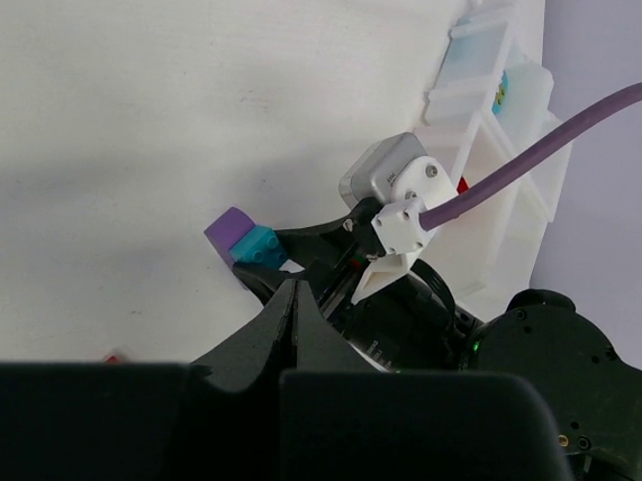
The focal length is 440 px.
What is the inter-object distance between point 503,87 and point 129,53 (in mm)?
443

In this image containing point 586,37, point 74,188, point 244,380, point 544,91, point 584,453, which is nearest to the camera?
point 244,380

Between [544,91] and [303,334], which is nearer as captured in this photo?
[303,334]

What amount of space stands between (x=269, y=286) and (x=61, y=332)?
0.135 metres

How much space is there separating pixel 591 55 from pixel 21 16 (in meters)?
0.733

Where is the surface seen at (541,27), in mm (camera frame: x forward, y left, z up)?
(668, -337, 326)

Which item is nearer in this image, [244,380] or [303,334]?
[244,380]

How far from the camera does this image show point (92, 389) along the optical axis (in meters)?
0.033

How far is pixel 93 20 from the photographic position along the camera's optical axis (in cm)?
26.0

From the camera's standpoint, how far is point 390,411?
0.108 feet

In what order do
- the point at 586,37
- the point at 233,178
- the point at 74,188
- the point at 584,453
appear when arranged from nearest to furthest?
the point at 584,453, the point at 74,188, the point at 233,178, the point at 586,37

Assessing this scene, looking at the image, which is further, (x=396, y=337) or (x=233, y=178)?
(x=233, y=178)

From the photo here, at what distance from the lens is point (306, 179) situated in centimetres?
39.3

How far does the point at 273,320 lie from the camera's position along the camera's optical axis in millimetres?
104

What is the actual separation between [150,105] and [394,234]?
20.0 cm

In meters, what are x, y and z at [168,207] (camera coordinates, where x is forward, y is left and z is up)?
(0.309, 0.108, 0.024)

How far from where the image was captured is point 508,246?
59.5 cm

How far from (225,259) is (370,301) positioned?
13.6cm

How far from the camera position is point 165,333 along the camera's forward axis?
0.322 m

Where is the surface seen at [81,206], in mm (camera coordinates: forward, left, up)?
(271, 150, 21)

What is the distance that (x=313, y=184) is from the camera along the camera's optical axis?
399 millimetres

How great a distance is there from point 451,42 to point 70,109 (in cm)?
42.4

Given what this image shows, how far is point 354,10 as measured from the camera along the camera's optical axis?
1.322 feet
